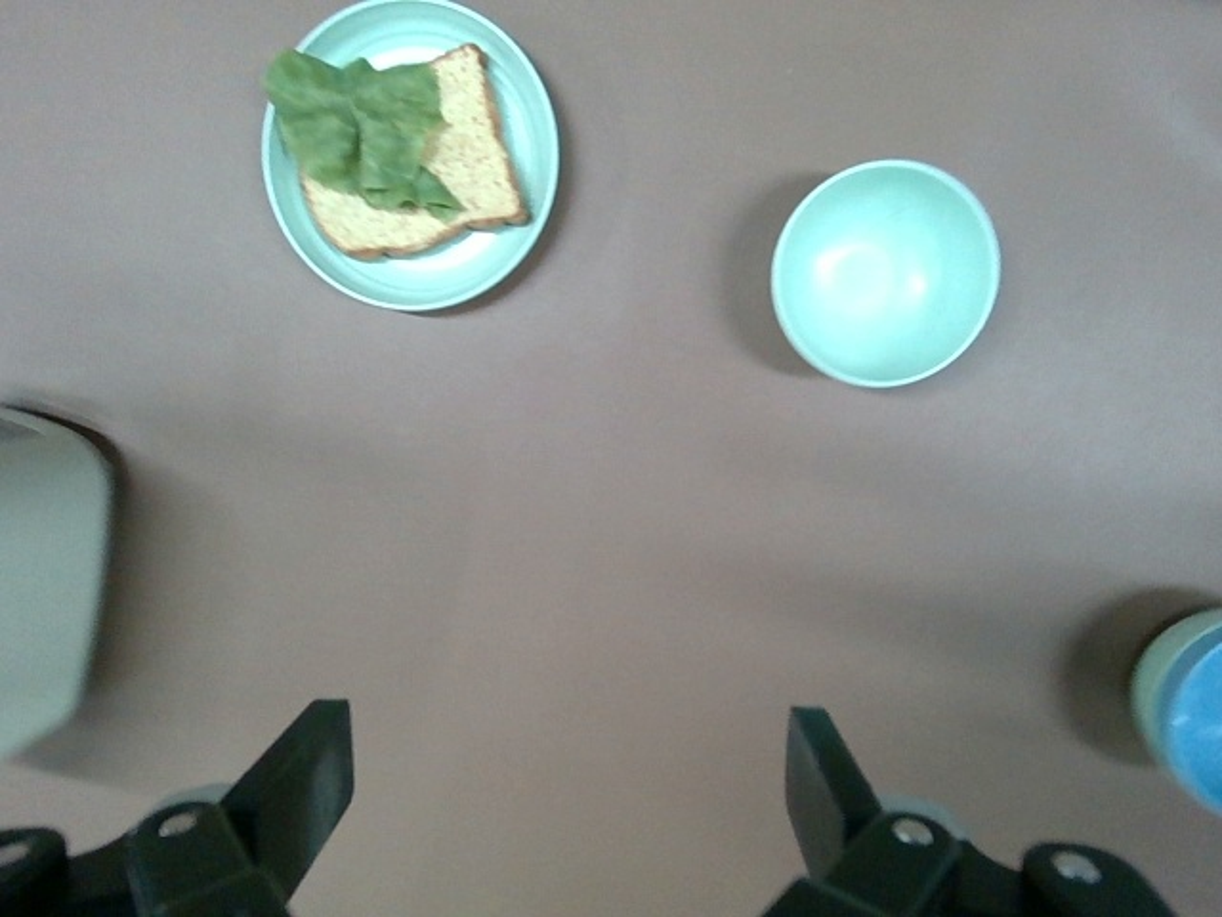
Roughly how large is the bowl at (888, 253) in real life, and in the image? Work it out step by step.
Physical size ≈ 13.7 cm
Opposite edges: (772, 274), (999, 274)
Size in the image = 999 - 772 = 227 px
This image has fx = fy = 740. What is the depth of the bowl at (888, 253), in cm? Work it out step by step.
Depth = focal length × physical size / size in the image = 740 × 13.7 / 227 = 44.7 cm
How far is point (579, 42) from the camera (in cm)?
49.5
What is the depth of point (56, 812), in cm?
61.0
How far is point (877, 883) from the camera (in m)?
0.092
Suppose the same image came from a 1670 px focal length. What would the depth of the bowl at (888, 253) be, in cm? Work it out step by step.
Depth = focal length × physical size / size in the image = 1670 × 13.7 / 227 = 100.8 cm
